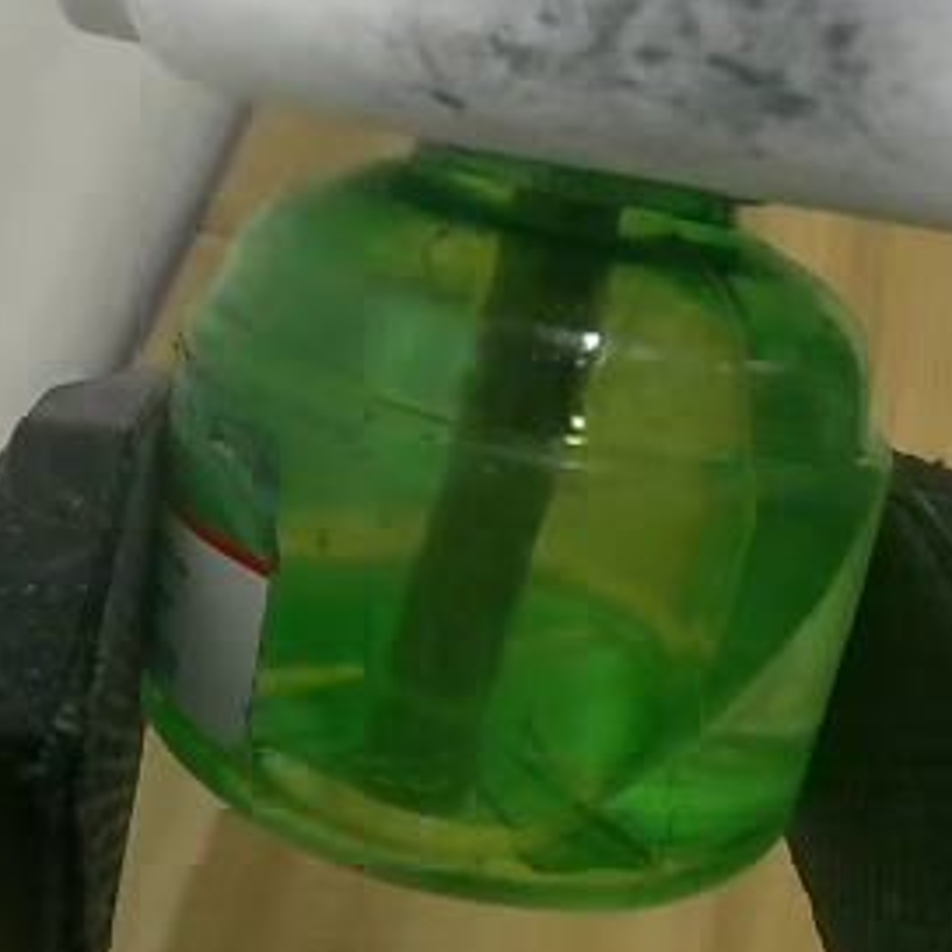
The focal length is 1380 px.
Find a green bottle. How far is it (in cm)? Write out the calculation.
Pixel: (502, 568)
Endpoints: (168, 474), (859, 590)
Size in the image = sqrt((859 - 168)**2 + (590 - 474)**2) = 701 px
True size ~ 3.9 cm
Depth = focal length * true size / size in the image = 1380 * 3.9 / 701 = 7.7 cm
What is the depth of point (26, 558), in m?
0.07
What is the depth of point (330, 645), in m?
0.08
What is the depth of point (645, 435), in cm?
7.0
